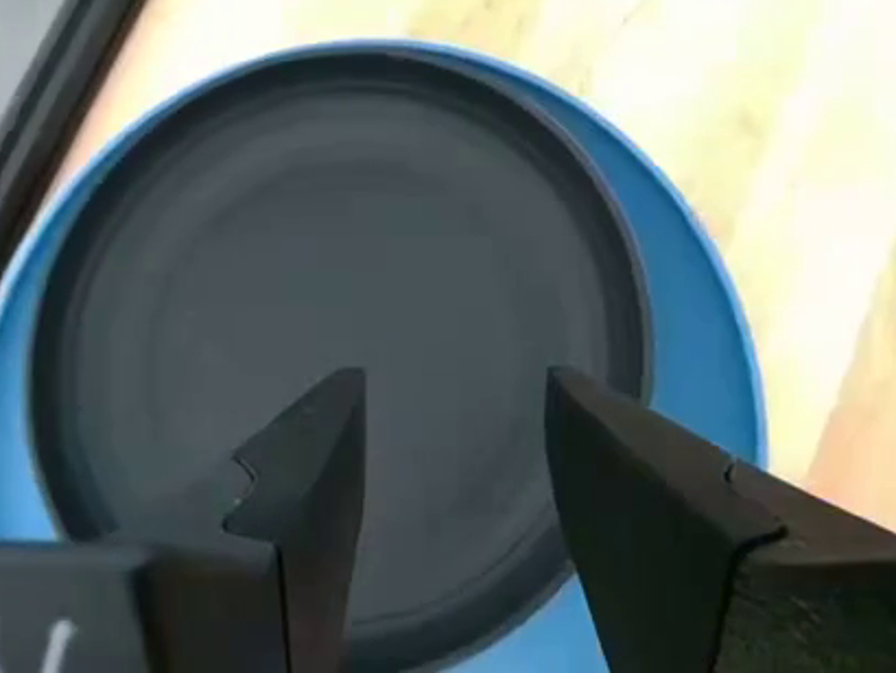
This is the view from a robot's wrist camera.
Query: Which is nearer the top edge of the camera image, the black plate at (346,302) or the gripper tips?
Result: the black plate at (346,302)
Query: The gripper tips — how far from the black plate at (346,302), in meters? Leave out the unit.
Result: 0.141
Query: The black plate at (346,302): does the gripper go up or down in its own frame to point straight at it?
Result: down
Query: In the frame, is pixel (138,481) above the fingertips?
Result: no
